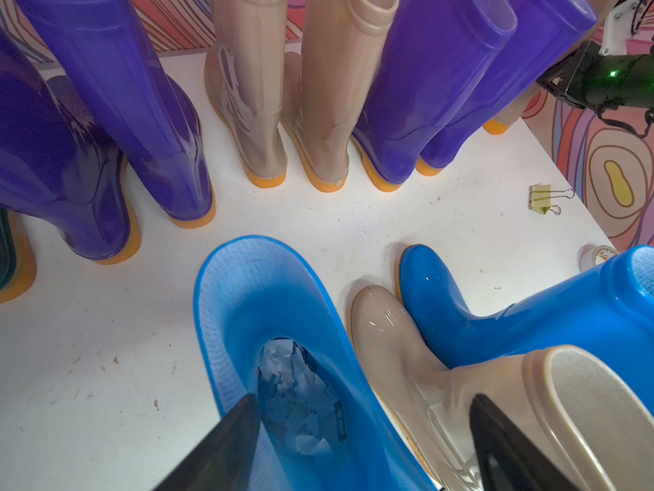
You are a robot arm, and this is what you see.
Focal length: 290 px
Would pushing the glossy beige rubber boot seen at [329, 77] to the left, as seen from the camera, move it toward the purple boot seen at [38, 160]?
yes
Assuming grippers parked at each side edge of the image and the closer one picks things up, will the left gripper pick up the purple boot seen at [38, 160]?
yes
